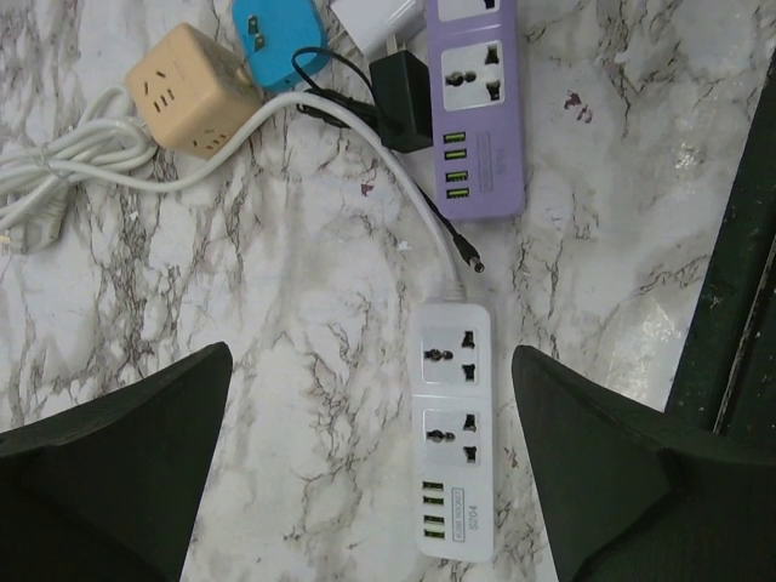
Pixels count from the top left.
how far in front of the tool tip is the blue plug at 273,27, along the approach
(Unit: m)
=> 0.253
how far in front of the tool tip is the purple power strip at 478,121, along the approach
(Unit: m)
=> 0.163
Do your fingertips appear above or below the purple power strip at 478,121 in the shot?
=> below
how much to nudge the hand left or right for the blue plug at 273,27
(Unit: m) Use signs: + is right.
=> -0.071
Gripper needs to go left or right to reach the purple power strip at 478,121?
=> right
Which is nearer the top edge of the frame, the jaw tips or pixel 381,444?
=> the jaw tips
